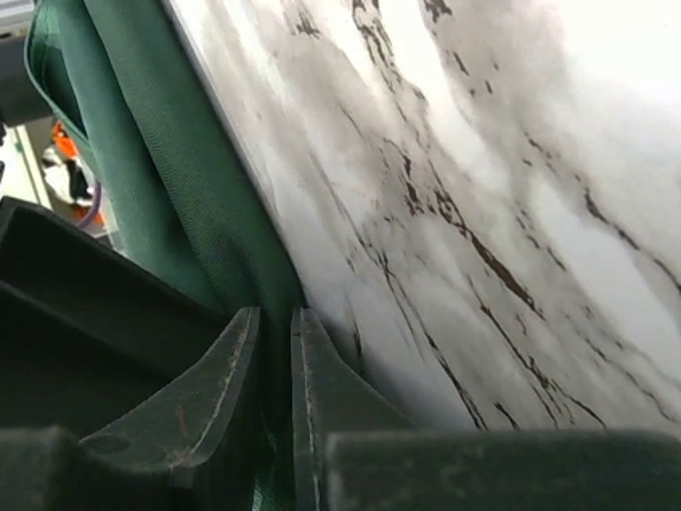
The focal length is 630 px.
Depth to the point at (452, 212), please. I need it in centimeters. 8
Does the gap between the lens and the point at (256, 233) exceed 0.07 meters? yes
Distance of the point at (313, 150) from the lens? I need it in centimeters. 12
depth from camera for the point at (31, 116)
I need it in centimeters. 45
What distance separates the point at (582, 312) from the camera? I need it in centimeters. 7
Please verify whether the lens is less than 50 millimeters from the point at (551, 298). no
